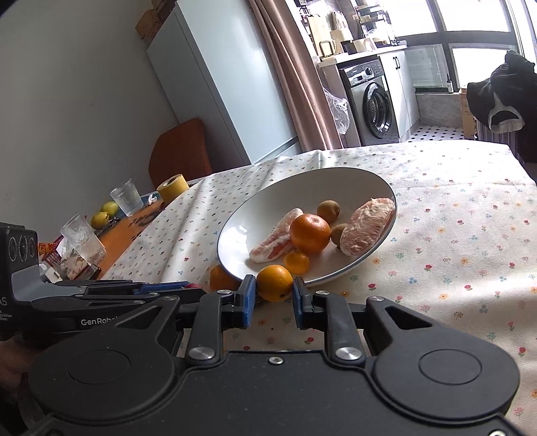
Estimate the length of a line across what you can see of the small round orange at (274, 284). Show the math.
Physical size ≈ 2.1 cm
Edge pixels: (274, 264), (274, 302)
Size in the image = 302 − 264 = 38 px
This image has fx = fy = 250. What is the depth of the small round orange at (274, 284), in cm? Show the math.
Distance from the camera = focal length × physical size / size in the image = 250 × 2.1 / 38 = 13.8 cm
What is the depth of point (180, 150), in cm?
119.0
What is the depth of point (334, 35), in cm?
161.3
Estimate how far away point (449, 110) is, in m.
1.91
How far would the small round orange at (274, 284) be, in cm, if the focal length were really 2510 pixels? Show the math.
Distance from the camera = focal length × physical size / size in the image = 2510 × 2.1 / 38 = 138.7 cm
